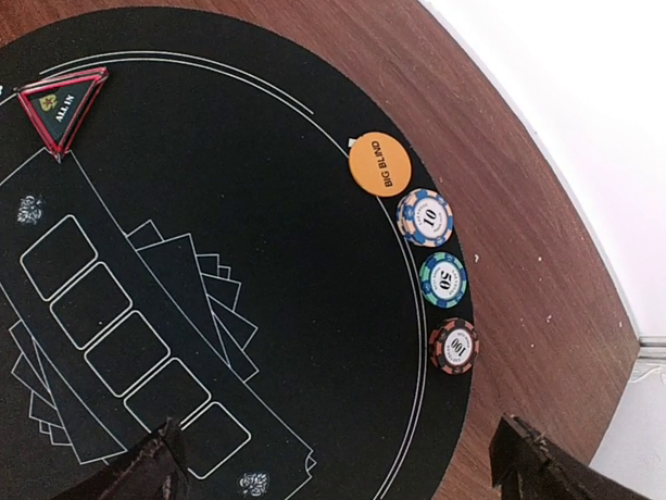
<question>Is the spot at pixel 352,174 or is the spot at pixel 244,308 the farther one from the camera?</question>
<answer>I think the spot at pixel 352,174.</answer>
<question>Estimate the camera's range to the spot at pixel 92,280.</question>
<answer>Estimated at 18.3 cm.</answer>
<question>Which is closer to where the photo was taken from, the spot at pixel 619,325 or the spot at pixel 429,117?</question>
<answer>That's the spot at pixel 429,117.</answer>
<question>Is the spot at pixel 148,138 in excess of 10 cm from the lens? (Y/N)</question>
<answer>Y.</answer>
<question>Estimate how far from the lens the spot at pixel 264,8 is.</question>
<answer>24.7 cm, roughly.</answer>
